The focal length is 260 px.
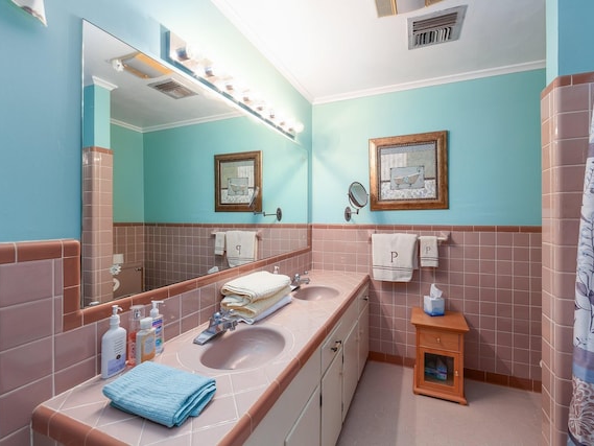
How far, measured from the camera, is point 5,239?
68cm

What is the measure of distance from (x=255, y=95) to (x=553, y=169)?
59.3 inches

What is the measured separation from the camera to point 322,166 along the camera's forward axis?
8.06 ft

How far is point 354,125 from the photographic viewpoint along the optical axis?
2.32 m

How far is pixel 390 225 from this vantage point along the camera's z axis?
2.21 m

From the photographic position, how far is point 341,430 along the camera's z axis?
5.19 ft

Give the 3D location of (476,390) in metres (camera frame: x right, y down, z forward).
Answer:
(1.33, 1.23, 1.90)

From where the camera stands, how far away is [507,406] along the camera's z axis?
5.68ft

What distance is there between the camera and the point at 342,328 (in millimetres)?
1512

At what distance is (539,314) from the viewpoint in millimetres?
1836

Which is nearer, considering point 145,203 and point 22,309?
point 22,309

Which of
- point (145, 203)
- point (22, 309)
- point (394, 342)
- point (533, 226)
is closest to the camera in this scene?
point (22, 309)

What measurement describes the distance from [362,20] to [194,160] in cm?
122

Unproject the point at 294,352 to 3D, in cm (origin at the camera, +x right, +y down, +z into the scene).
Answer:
(0, 47, 97)

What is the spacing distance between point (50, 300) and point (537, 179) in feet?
8.73

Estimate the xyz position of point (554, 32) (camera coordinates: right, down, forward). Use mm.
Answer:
(929, -684, 913)

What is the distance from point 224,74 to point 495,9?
4.89 feet

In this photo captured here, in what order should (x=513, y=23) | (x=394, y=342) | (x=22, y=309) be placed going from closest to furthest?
(x=22, y=309), (x=513, y=23), (x=394, y=342)

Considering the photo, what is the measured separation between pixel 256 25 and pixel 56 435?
6.22 ft

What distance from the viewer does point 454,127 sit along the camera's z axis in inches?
79.4

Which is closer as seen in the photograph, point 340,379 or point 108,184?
point 108,184

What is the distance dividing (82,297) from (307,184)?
6.01 feet
